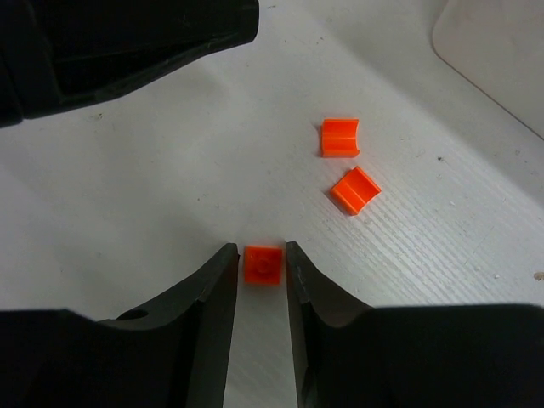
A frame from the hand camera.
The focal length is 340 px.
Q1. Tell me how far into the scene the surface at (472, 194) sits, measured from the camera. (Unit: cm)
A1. 15.6 cm

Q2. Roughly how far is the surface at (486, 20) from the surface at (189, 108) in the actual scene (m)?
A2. 0.127 m

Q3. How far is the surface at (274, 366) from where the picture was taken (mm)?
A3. 149 mm

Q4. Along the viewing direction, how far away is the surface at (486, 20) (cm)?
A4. 12.6 cm

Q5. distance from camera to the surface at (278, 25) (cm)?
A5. 16.3 cm

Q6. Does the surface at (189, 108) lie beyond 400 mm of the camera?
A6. no

